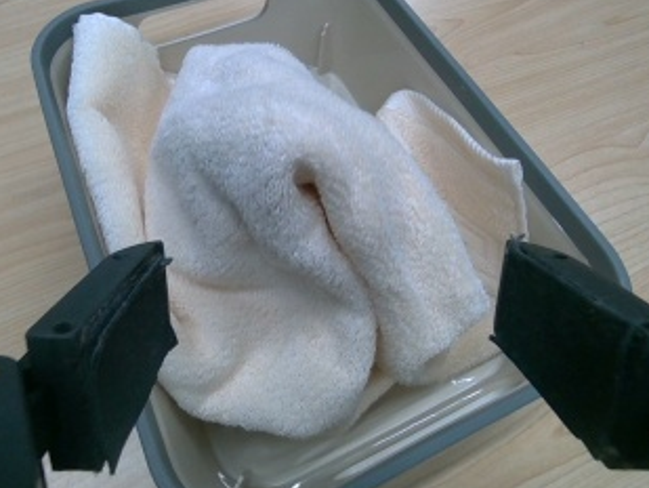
Operator: Where in the image do you see the soft white towel, and how far from the camera (in millimeters)?
Robot: (282,253), 149 mm
Operator: How far is the point at (616,278) from where the picture was taken in millimeters? Use a full sentence.
Robot: The depth of the point at (616,278) is 190 mm.
Operator: Can you measure the point at (118,339) to the point at (156,417) in millimeters? Use a full sentence.
Robot: In the real scene, the point at (118,339) and the point at (156,417) are separated by 103 mm, point to point.
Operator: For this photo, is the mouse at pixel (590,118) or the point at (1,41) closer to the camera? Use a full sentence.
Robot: This photo doesn't show any mouse.
